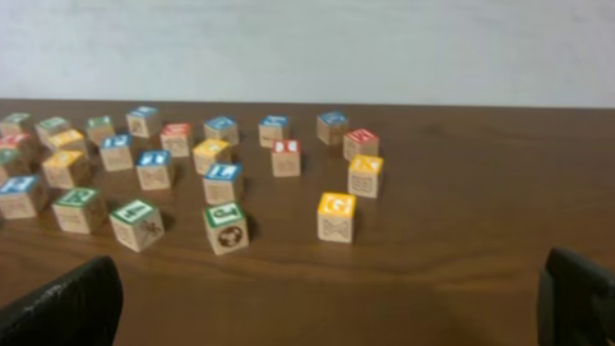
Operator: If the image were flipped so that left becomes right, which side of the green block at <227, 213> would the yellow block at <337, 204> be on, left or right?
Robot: left
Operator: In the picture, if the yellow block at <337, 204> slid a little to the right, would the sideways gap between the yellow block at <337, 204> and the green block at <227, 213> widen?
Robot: yes
